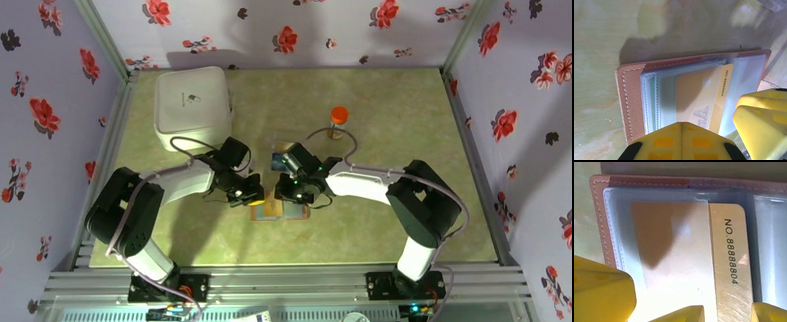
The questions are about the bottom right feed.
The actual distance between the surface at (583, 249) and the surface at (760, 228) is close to 12.0 cm.
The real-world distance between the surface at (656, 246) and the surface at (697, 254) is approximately 2.2 cm.
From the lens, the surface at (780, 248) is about 9.5 cm away.
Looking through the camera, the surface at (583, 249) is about 18.3 cm away.
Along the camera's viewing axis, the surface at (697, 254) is 11.7 cm out.
